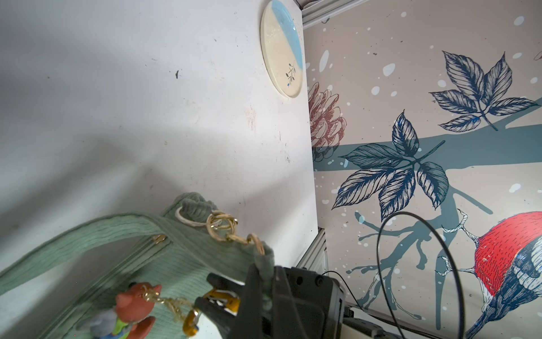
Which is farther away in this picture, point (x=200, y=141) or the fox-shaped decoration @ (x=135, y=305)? Point (x=200, y=141)
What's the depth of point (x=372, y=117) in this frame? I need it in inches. Approximately 24.2 in
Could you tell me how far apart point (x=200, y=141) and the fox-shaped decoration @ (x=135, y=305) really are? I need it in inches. Approximately 7.2 in
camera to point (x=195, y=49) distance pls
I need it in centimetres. Approximately 26.8 cm
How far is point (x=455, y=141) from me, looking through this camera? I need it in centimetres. Approximately 51.7 cm
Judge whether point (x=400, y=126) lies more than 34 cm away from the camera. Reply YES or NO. YES
